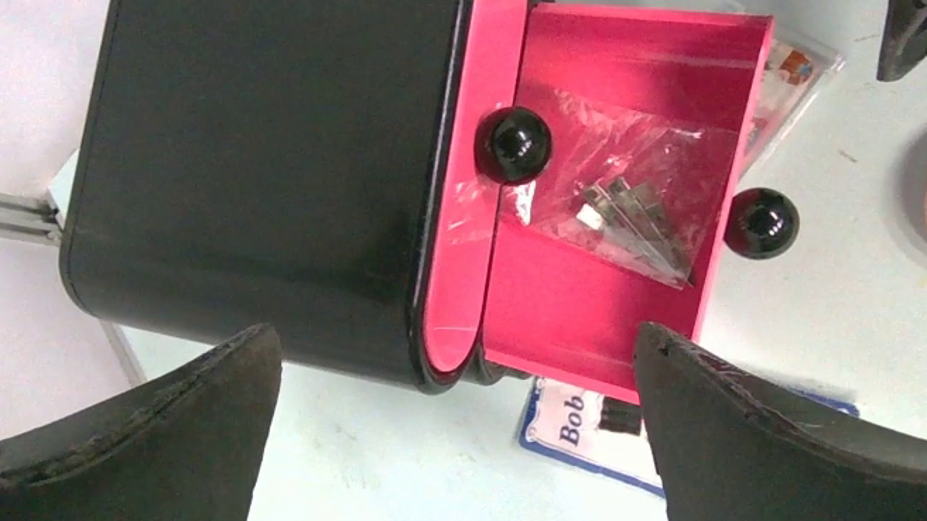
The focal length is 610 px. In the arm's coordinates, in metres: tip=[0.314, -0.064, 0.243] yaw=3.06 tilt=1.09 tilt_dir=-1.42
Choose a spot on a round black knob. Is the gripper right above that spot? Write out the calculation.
Round black knob: at (765, 218)
Going straight down, the gripper lands at: (590, 346)
Gap right in the image ≈ 0.079 m
Gap up in the image ≈ 0.050 m
Image right, in the arm's axes = (cos(yaw), sin(yaw)) = (cos(3.06), sin(3.06)) = (-0.997, 0.082)
Image up, in the arm's axes = (-sin(yaw), cos(yaw)) = (-0.082, -0.997)
Move = gap right × image right + gap up × image up = 0.079 × (-0.997, 0.082) + 0.050 × (-0.082, -0.997) = (-0.083, -0.043) m
Goal = tip + move = (0.314, -0.064) + (-0.083, -0.043) = (0.231, -0.107) m
Distance to move = √((-0.083)² + (-0.043)²) = 0.093 m
Lined up (within 0.02 m)? 0.093 ≥ 0.02, so no
